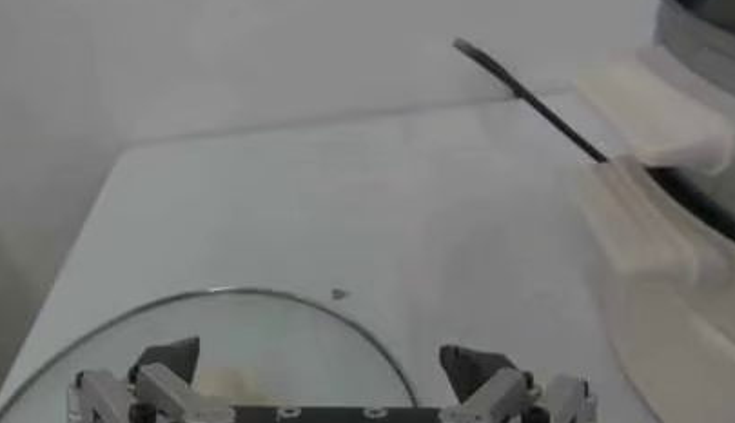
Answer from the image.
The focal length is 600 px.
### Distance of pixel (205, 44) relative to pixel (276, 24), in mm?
78 mm.

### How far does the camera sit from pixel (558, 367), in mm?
395 mm.

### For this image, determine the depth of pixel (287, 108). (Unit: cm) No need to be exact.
67 cm.

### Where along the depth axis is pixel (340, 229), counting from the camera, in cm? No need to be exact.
52 cm.

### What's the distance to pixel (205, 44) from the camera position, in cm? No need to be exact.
62 cm.

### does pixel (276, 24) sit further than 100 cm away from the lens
No.

